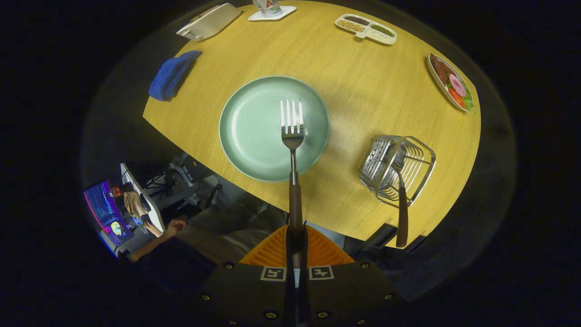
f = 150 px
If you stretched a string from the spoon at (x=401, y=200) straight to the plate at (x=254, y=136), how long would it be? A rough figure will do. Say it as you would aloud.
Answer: twenty-eight centimetres
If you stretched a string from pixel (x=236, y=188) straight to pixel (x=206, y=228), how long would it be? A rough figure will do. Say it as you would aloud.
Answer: ninety-two centimetres
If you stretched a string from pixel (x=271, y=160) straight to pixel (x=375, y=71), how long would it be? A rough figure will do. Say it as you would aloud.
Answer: thirty-one centimetres
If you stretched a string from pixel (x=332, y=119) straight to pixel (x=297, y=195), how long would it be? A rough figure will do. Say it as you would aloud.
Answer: eighteen centimetres
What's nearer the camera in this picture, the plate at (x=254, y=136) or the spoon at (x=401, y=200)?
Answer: the spoon
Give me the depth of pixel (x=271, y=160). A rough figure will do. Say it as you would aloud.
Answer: twenty-eight centimetres
